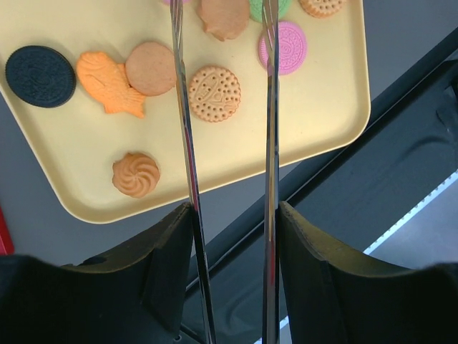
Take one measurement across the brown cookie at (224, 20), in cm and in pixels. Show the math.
Actual size ≈ 3.8 cm
Edge pixels: (202, 20), (248, 20)
Size in the image = 248 − 202 = 46 px
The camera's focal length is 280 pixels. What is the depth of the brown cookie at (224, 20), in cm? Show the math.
Depth = focal length × actual size ÷ size in the image = 280 × 3.8 ÷ 46 = 23.1 cm
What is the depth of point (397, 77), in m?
0.292
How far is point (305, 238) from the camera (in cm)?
9.5
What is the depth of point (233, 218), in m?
0.302
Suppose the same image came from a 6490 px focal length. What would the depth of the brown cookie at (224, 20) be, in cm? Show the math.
Depth = focal length × actual size ÷ size in the image = 6490 × 3.8 ÷ 46 = 536.1 cm
